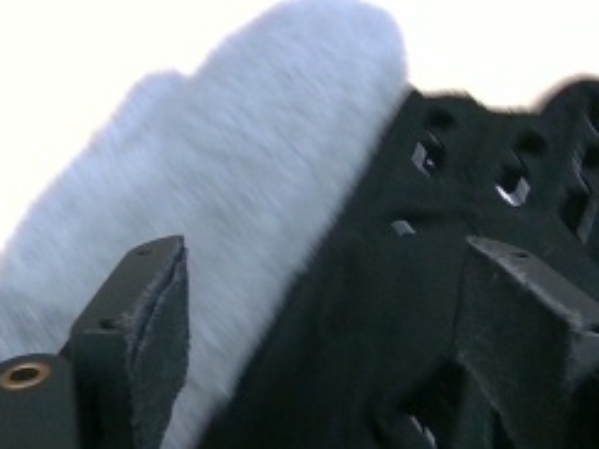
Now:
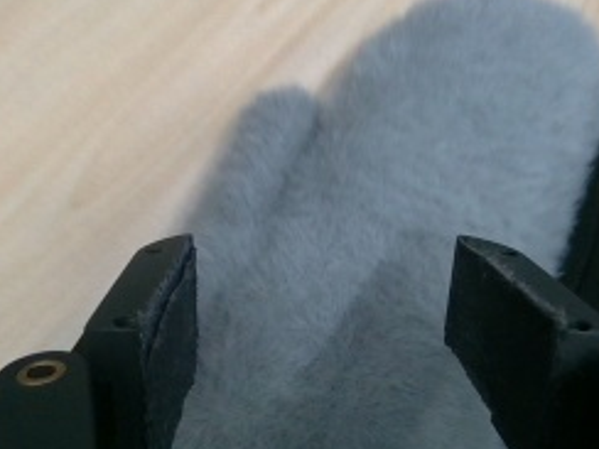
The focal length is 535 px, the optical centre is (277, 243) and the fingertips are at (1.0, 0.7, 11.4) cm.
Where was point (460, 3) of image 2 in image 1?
[298, 4]
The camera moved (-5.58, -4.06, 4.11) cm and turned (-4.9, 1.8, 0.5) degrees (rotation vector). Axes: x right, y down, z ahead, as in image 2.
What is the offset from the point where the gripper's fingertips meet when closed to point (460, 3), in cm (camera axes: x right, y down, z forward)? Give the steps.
Same point in image 1: (298, 4)
Lens distortion: small
Corrected for the turn = (298, 4) rotated by (4.9, -1.8, -0.5) degrees = (279, -53)
Shift in x = 279 - 460 = -181 px
Pixels from centre = 279 - 277 = 2 px
Depth = (focal length · move right - pixels from centre · move ahead) / shift = (535 · (-5.58) - 2 · 4.11) / (-181) = (-2985.3 - 8.22) / (-181) = -2993.52 / (-181) = 16.5 cm
Right of the camera = (x - centre x) · depth / focal length = (460 - 277) · 16.5 / 535 = 5.6 cm
Down from the camera = (y - centre y) · depth / focal length = (3 - 243) · 16.5 / 535 = -7.4 cm
From the fingertips = (right, down, depth) - fingertips = (5.6, -7.4, 16.5) - (1.0, 0.7, 11.4) = (4.6, -8.1, 5.1) cm
Between the fingers? no
